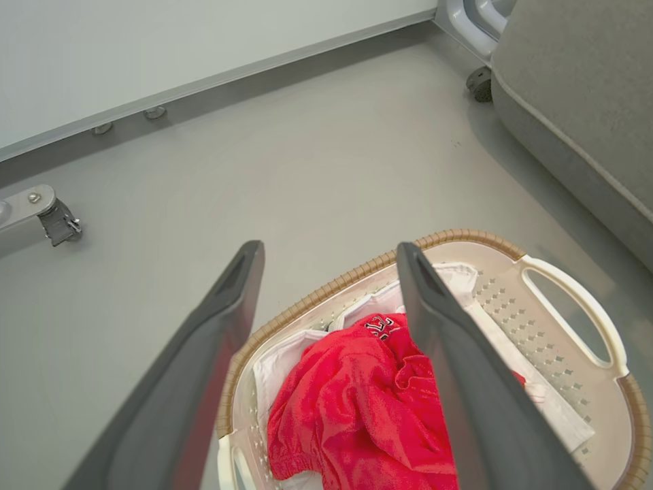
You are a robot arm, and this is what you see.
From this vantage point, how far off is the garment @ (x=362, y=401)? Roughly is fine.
Its depth is about 11 in.
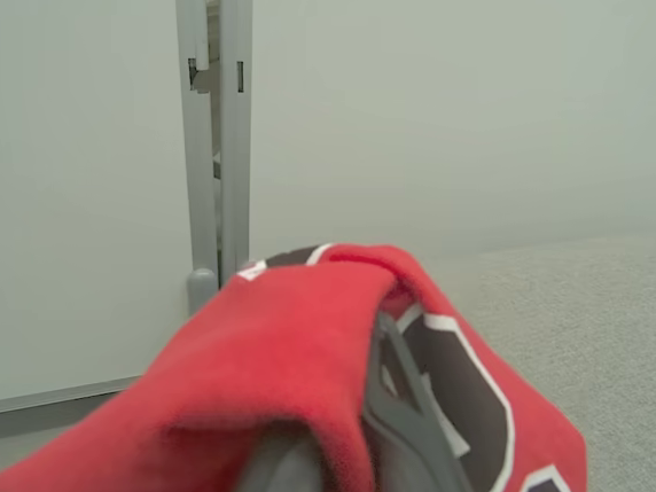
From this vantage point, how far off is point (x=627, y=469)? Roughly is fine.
Its depth is about 11 in.
